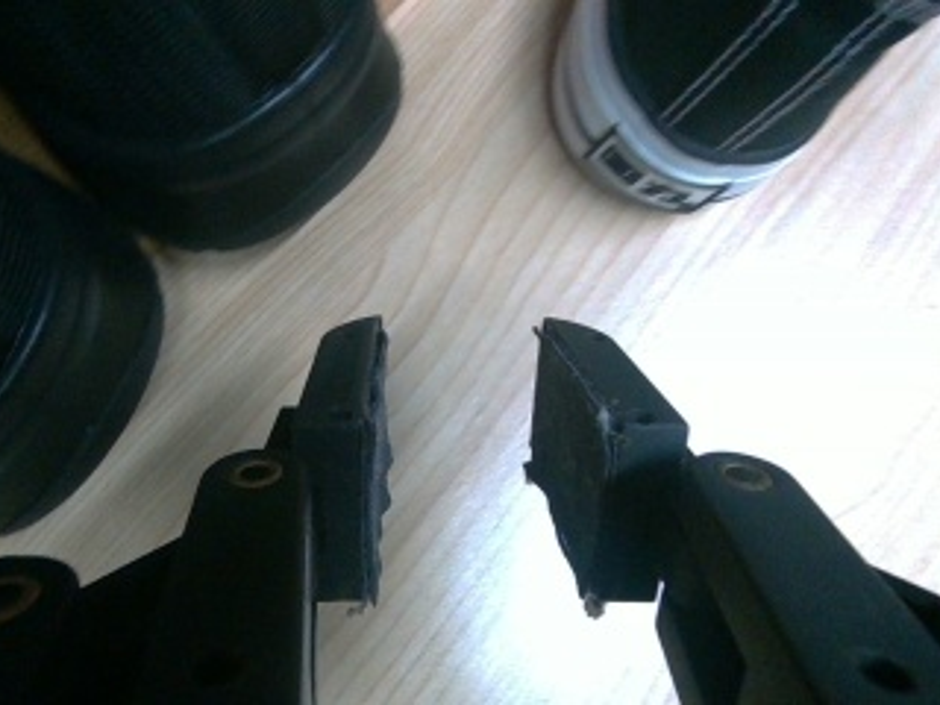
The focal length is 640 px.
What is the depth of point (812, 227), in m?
0.180
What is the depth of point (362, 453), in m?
0.078
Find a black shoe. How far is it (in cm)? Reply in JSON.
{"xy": [210, 107], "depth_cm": 11.7}
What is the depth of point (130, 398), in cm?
13.7
